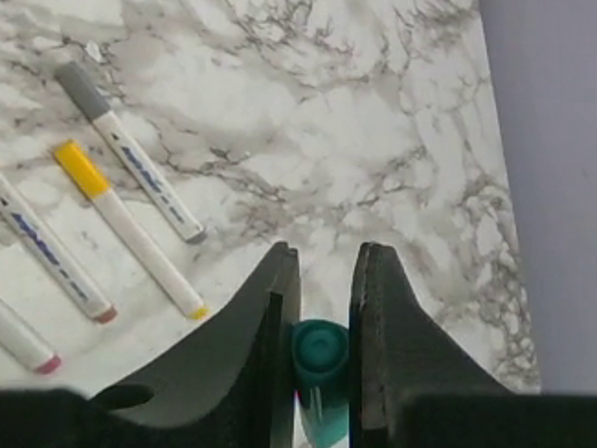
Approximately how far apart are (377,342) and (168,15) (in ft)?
1.268

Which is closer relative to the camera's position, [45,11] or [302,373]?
[302,373]

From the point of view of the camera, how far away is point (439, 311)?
0.633m

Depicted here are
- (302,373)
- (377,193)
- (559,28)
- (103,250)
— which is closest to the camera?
(302,373)

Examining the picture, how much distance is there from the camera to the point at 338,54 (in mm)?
572

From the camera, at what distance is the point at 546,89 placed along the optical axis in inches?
30.93

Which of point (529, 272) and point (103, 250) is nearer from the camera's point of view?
point (103, 250)

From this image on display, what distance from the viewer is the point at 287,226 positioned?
498 millimetres

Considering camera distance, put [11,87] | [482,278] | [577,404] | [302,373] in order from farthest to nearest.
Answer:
[482,278] > [11,87] > [302,373] > [577,404]

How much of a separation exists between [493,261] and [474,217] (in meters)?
0.052

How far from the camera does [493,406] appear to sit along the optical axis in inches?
1.33

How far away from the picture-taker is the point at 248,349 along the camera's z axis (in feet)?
0.302

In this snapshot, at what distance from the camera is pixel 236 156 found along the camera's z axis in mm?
469

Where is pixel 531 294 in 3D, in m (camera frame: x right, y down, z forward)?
(0.265, 0.080, 0.804)

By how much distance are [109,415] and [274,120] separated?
46.7cm

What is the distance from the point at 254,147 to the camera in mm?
482

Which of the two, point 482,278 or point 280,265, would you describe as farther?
point 482,278

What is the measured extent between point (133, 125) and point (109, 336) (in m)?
0.116

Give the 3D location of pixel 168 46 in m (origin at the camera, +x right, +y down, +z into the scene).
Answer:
(-0.078, -0.108, 0.438)

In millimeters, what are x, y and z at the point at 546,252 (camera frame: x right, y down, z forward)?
(279, 32, 792)

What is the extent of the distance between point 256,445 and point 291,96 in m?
0.454

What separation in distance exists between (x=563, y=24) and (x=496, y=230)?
0.248 m

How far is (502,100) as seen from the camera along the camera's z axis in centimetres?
81.9
